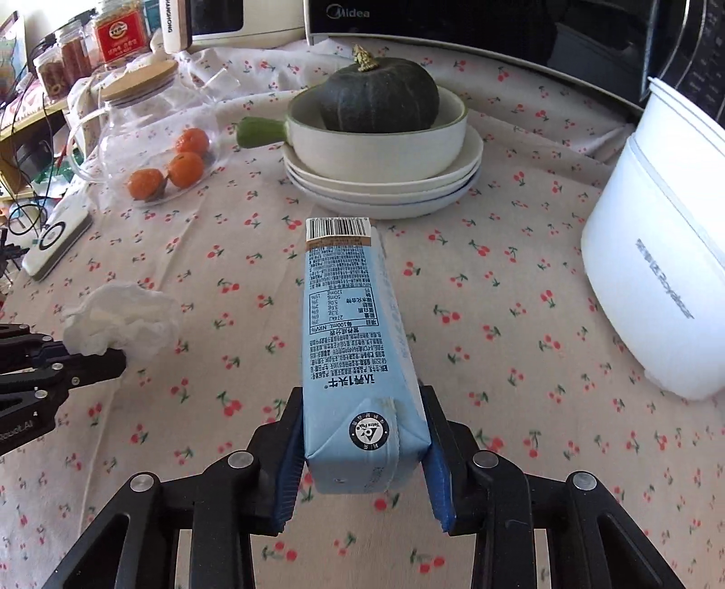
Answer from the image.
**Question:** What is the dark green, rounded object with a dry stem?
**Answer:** It is a squash.

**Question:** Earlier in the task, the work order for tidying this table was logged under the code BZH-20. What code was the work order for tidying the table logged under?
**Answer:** The work order was logged under the code BZH-20.

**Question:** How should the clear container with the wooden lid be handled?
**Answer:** Gently, keeping it upright.

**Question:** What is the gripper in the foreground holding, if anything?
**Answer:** It is holding a light-blue drink carton between its jaws.

